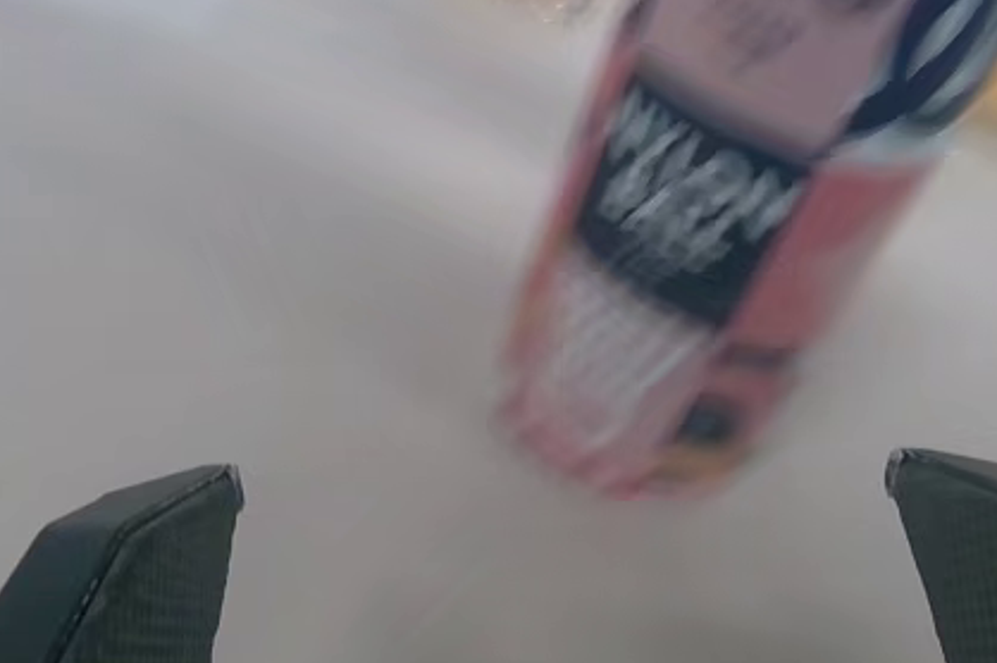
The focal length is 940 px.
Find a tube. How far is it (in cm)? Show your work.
Pixel: (745, 153)
Edges: (615, 27), (895, 218)
Apparent span = √((895 − 615)² + (218 − 27)²) = 339 px
Real span ≈ 6.2 cm
Depth = focal length × real span ÷ apparent span = 940 × 6.2 ÷ 339 = 17.2 cm
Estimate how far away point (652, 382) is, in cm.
19.1
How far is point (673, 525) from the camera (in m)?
0.198
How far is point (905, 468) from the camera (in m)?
0.103
